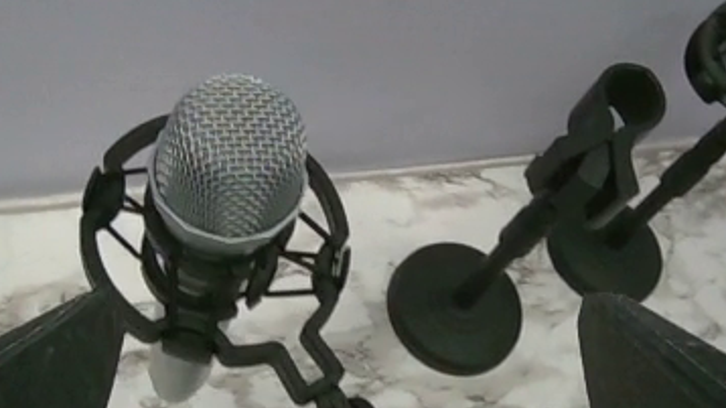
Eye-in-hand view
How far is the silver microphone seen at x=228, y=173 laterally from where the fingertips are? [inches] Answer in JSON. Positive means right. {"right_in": -1.5}
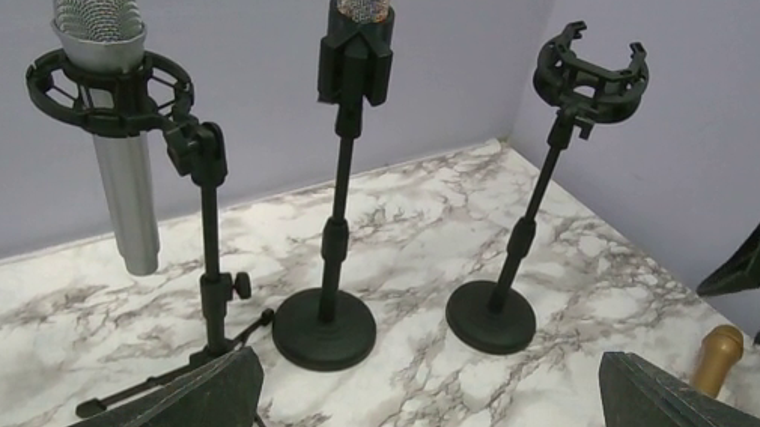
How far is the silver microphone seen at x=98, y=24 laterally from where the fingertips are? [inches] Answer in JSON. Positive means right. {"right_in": -8.0}
